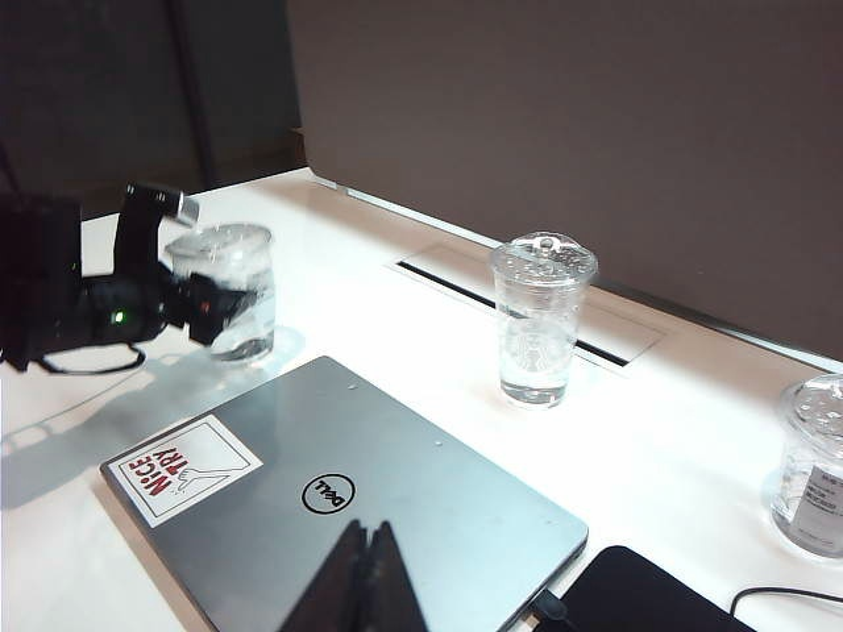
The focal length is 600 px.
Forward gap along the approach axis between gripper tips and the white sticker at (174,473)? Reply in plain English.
Something like 11.0 inches.
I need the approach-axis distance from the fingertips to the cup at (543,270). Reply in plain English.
15.6 inches in the pointing direction.
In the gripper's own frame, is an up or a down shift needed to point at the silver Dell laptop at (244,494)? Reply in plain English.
Shift down.
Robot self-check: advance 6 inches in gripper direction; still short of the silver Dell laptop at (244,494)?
Yes
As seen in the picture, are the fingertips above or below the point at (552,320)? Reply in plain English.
The fingertips appear below the point at (552,320) in the picture.
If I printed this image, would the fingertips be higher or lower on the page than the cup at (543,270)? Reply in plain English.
In the image, the fingertips appear lower than the cup at (543,270).
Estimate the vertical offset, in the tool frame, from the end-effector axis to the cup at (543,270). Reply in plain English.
Go 6.1 inches down.
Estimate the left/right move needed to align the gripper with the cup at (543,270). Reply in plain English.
It's 3.9 inches right.
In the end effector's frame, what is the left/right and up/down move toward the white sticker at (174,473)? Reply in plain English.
It's 7.9 inches left and 11.1 inches down.
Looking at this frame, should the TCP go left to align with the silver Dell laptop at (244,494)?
Yes
